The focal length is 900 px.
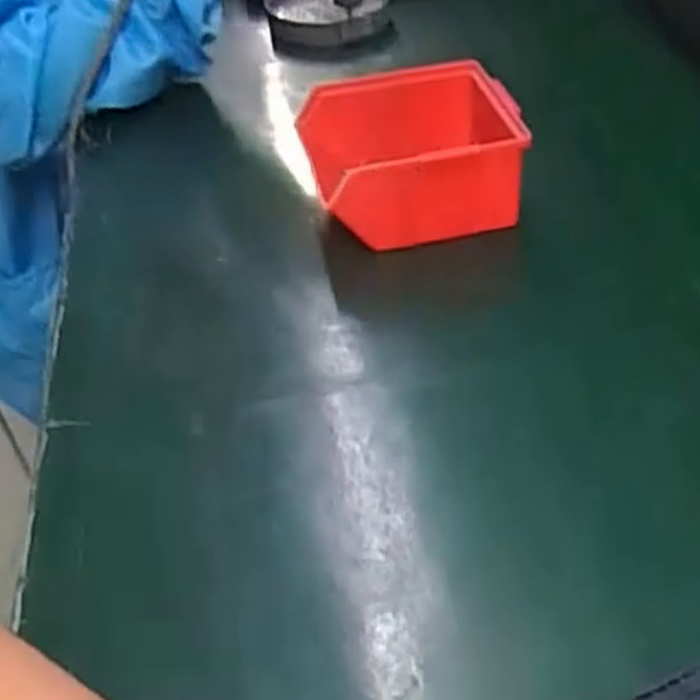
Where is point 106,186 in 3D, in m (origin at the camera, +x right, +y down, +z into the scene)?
(-0.178, -0.120, 0.699)

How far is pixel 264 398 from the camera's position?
49.2 cm

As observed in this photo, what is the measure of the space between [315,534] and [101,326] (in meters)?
0.21

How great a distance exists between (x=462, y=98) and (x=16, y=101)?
332 mm

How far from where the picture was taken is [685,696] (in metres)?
0.31

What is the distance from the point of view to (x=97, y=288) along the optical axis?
0.59 meters

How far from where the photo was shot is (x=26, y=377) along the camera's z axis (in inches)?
40.84

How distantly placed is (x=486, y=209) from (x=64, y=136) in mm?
382

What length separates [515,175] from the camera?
0.57 metres

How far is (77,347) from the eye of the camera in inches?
21.36

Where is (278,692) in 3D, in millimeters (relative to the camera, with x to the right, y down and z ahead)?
(-29, 143, 372)

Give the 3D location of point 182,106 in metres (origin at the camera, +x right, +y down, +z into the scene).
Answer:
(-0.142, -0.207, 0.808)

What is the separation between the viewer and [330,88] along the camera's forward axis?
625mm

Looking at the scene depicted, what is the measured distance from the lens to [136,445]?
0.48 metres

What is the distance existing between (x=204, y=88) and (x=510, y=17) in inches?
13.46

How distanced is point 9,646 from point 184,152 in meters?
0.48

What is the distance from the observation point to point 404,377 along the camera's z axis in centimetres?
49.3

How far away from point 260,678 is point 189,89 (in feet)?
1.88
